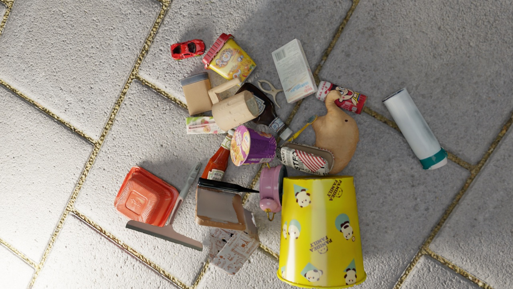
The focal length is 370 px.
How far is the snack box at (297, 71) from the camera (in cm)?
100.7
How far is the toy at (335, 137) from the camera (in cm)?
98.7
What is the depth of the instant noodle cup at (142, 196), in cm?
113.1
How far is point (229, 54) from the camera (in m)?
0.972
